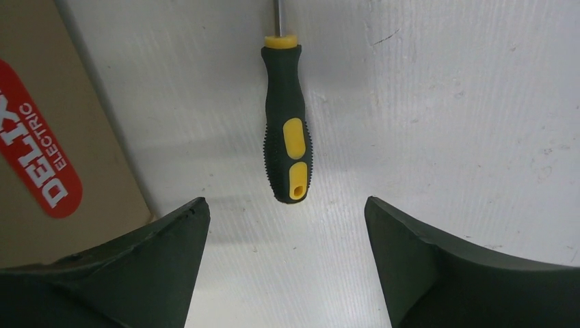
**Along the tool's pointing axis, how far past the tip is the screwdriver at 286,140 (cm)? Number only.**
3.4

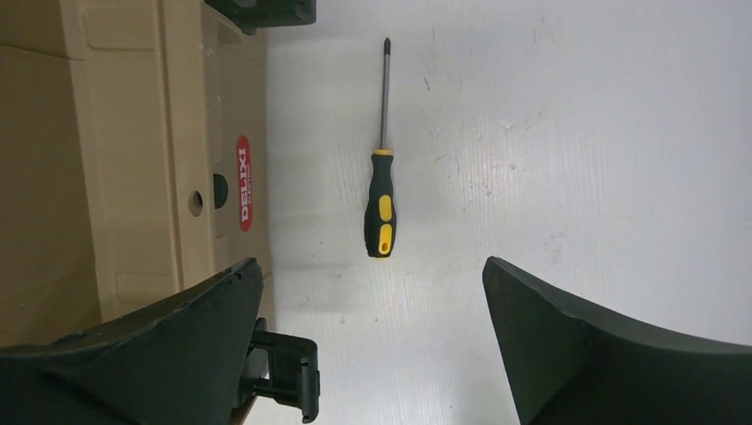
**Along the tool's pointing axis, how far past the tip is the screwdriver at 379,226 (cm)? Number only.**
13.2

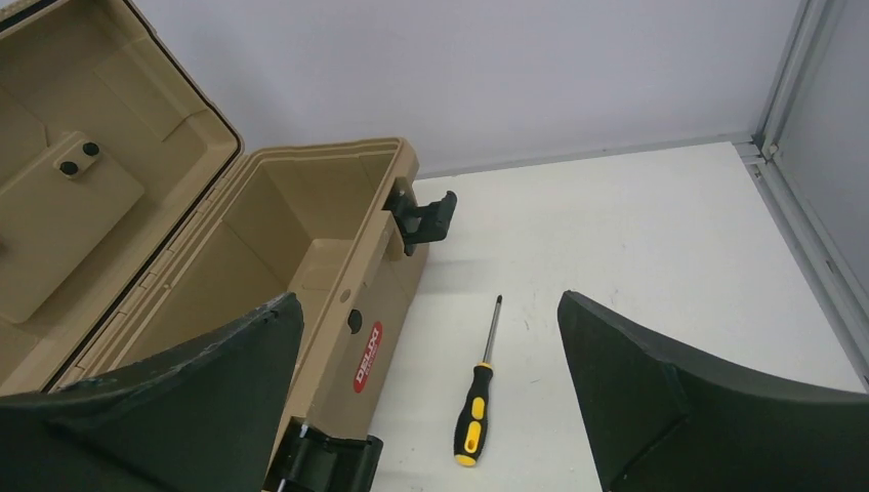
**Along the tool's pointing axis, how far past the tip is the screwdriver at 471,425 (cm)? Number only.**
5.5

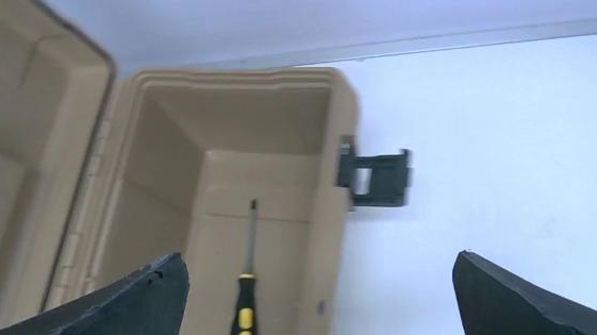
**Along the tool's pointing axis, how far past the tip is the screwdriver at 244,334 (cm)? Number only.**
13.3

